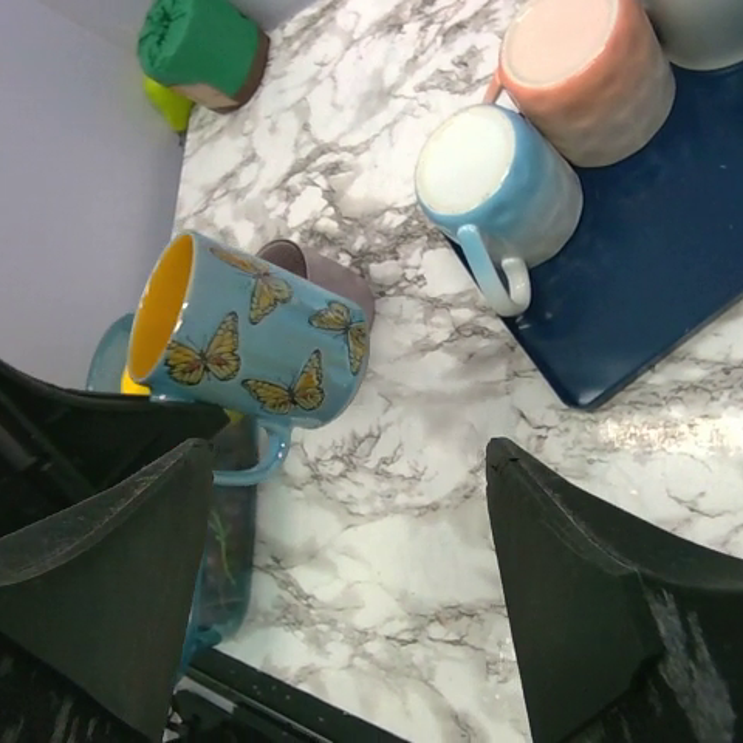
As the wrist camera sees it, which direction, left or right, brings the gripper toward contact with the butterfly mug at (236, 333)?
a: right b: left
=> b
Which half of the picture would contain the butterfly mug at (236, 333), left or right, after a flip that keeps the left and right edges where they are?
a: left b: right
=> a
